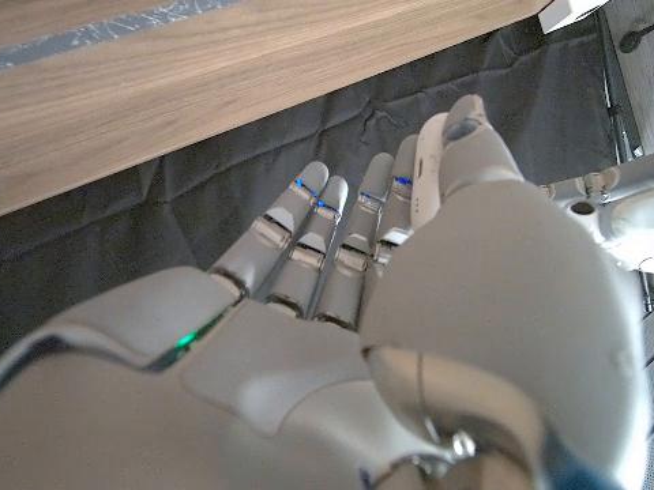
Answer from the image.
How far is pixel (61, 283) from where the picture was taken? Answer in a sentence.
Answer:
Pixel (61, 283) sits about 48 cm away.
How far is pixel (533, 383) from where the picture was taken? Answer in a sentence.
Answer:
Pixel (533, 383) sits about 4 cm away.
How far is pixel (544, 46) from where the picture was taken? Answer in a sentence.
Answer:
Pixel (544, 46) sits about 73 cm away.
